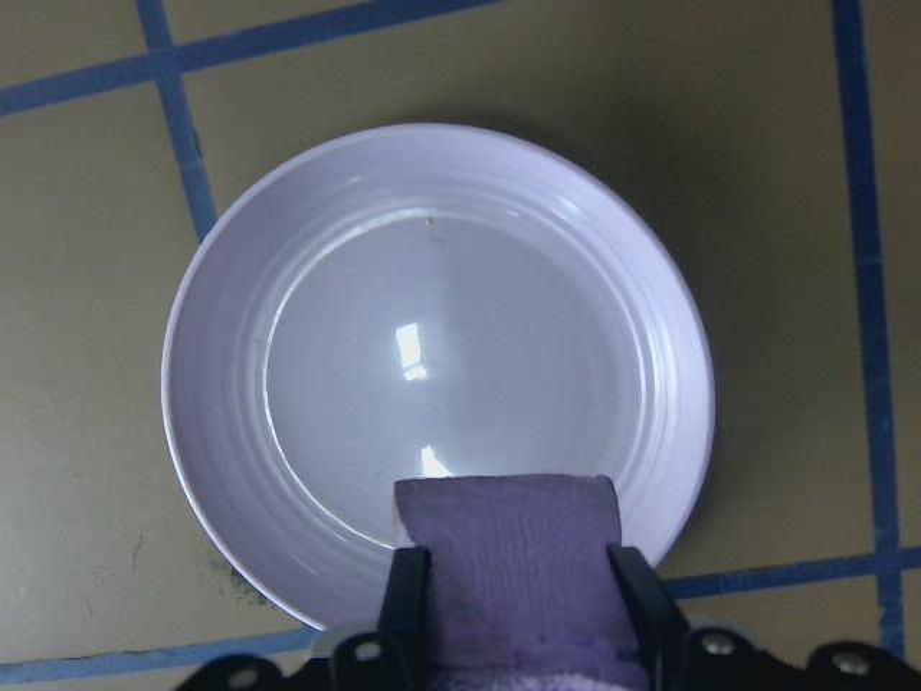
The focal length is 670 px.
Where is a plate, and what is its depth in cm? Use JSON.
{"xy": [426, 301], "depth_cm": 25.5}
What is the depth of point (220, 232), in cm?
22.9
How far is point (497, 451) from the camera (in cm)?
26.6
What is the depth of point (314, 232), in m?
0.24
